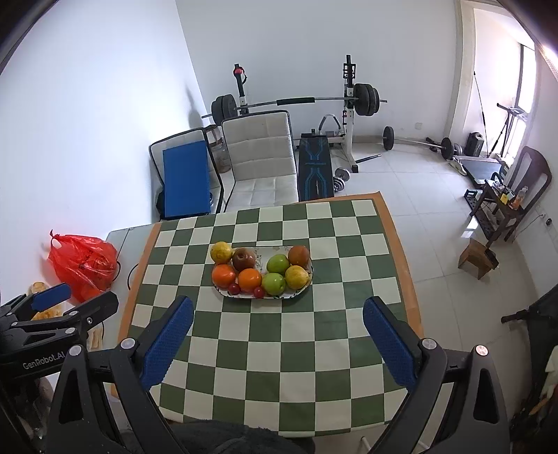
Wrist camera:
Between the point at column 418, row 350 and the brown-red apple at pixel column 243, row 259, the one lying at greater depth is the brown-red apple at pixel column 243, row 259.
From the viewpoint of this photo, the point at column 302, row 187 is 165.2 cm away.
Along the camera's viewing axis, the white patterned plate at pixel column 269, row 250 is 59.9 cm out.
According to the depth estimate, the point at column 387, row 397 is 33.3 cm from the camera.
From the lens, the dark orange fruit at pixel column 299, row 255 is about 52.5 cm away.
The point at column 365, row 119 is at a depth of 201.8 cm.
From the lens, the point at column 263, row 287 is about 51.0 cm away.
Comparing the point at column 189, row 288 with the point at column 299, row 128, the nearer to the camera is the point at column 189, row 288.
